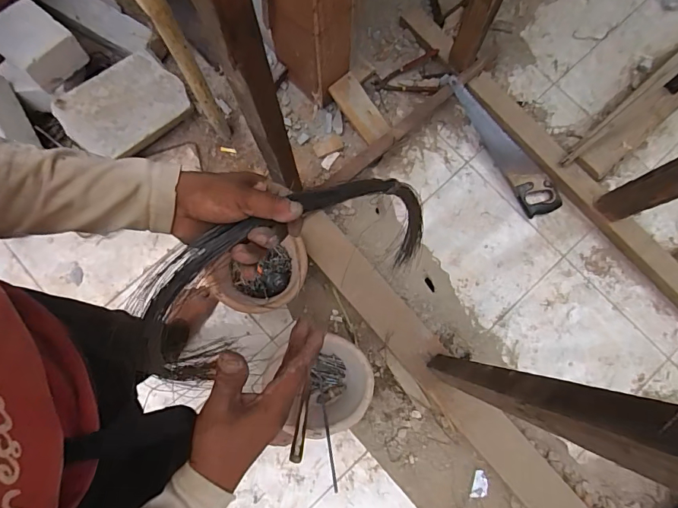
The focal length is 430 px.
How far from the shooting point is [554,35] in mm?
1382

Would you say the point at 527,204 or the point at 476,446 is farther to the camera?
the point at 527,204

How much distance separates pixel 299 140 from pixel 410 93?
1.227ft

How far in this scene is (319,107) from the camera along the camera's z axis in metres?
1.335

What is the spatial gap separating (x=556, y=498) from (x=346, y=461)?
53.8 cm

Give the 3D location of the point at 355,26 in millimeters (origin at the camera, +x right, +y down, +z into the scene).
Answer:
(52, -718, 1357)

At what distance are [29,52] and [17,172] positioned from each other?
103.5 cm

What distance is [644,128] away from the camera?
3.945 feet

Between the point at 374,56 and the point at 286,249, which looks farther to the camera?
the point at 374,56

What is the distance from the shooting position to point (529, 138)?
4.181 feet

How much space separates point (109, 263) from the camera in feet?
4.077

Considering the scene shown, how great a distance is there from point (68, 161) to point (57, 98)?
958mm

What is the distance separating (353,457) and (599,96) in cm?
130.4

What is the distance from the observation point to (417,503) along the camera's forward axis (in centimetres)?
113.2

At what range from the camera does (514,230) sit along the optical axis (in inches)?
49.78

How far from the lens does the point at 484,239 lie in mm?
1267

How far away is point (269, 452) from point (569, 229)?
3.488 ft

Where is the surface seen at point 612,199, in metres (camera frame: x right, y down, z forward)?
(0.736, -0.146, 1.154)

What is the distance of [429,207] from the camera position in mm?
1287

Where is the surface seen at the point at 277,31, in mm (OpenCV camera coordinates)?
(-167, -601, 1158)

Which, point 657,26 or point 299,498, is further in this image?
point 657,26
